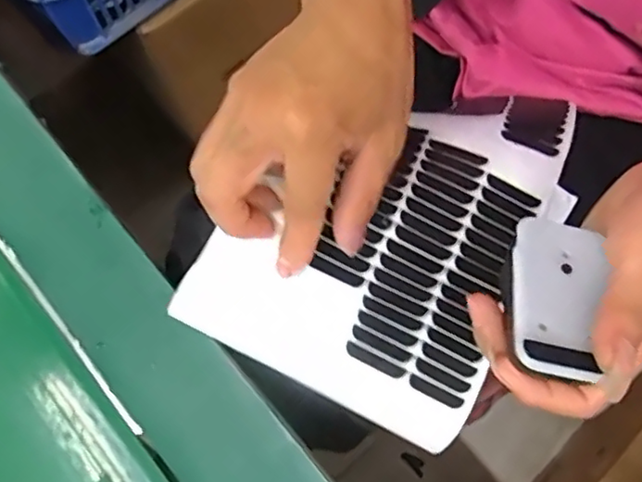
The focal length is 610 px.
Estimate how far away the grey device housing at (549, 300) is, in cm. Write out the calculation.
Endpoints: (556, 221), (556, 377)
Actual size ~ 6.6 cm
Size in the image = 377 - 221 = 156 px
Depth = focal length * actual size / size in the image = 610 * 6.6 / 156 = 25.8 cm
